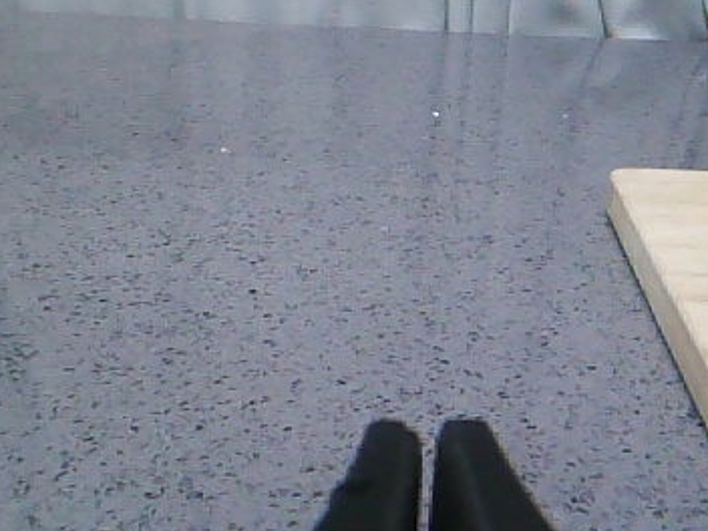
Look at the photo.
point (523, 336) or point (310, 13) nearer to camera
Point (523, 336).
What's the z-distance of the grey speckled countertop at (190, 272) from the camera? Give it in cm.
Around 35.9 centimetres.
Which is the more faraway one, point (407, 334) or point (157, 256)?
Point (157, 256).
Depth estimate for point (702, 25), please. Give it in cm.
Around 69.4 centimetres.
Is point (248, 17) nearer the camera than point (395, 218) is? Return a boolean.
False
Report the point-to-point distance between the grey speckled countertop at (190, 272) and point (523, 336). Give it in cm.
Around 12.2 centimetres.
